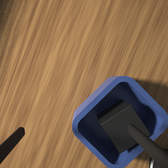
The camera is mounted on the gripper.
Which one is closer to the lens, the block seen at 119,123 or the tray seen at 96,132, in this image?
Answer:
The block is closest.
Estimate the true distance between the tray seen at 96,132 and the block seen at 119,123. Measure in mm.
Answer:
They're about 58 millimeters apart.
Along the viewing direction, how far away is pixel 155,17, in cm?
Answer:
Approximately 22.1 centimeters.
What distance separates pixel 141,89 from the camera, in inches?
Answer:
7.2 inches from the camera.
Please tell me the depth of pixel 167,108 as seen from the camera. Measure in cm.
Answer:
Depth: 22.9 centimeters.
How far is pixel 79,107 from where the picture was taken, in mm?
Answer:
Close to 217 millimeters.
